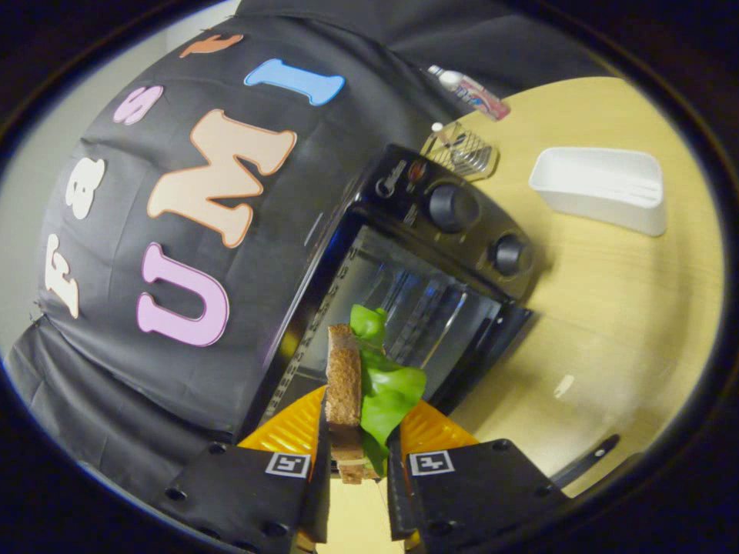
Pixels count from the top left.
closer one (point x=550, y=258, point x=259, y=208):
Point x=550, y=258.
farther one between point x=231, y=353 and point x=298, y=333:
Point x=231, y=353.
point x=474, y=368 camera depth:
19 cm.
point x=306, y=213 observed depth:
61 cm.
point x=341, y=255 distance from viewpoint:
14 cm.
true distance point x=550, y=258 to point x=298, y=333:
24 cm.
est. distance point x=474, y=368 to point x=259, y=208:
59 cm.
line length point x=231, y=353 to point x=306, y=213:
51 cm.
